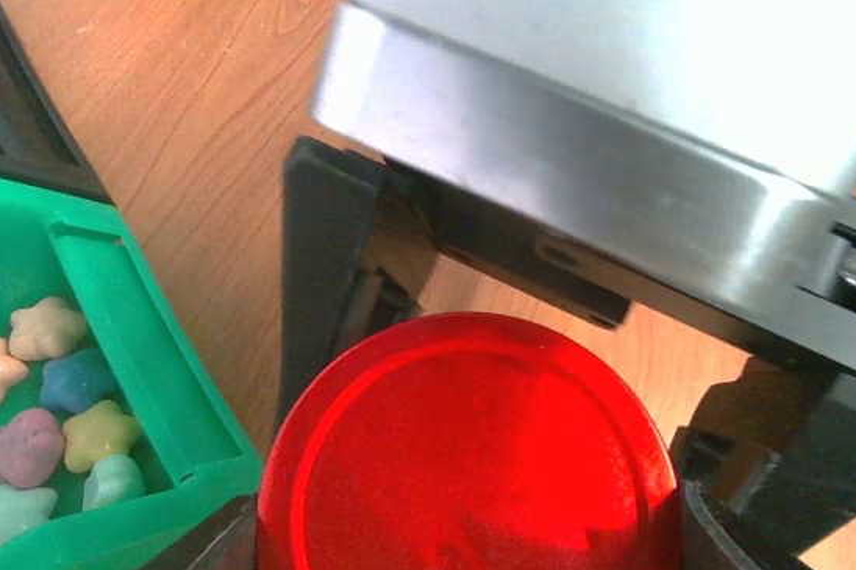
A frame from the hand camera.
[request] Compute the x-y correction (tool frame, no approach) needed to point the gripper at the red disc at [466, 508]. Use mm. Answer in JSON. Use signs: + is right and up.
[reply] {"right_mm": -1, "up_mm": 11}
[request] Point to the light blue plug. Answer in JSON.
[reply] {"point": null}
